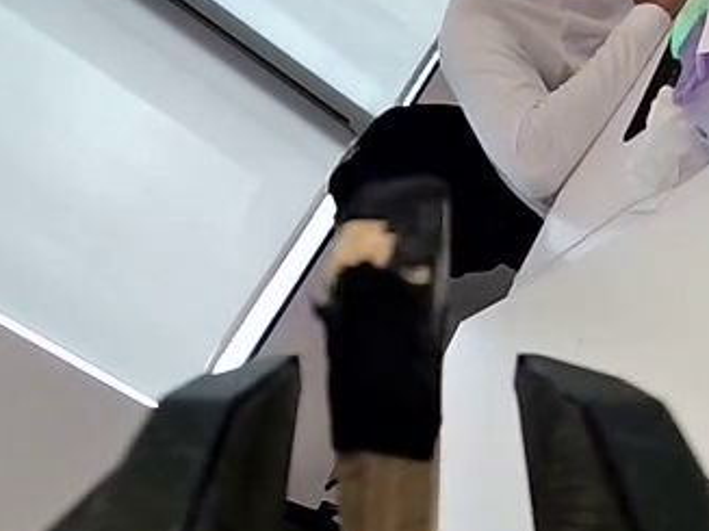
### How much is the distance from the spot at <688, 209> to the spot at <551, 113> (cm)? Roughly is fine.
40 cm

### the depth at the spot at <564, 406> (cm)? Roughly is fine.
8 cm

### depth from camera for the spot at <625, 42>
Measure in cm. Roughly is fine.
91 cm

